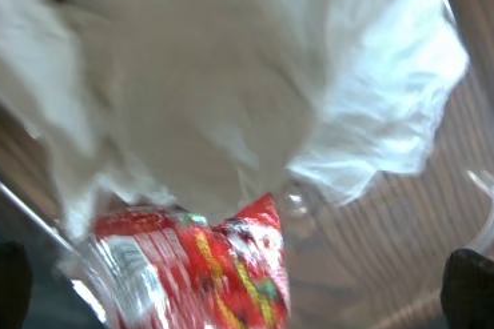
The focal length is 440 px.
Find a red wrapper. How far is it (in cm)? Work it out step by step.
Position in the image: (198, 273)
Endpoints: (111, 288), (285, 271)
Size in pixels = √((285 - 111)² + (288 - 271)²) = 175 px
True size ≈ 5.9 cm
Depth = focal length × true size / size in pixels = 440 × 5.9 / 175 = 14.8 cm
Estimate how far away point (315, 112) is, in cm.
13.0
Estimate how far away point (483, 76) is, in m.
0.154
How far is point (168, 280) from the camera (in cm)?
14.3
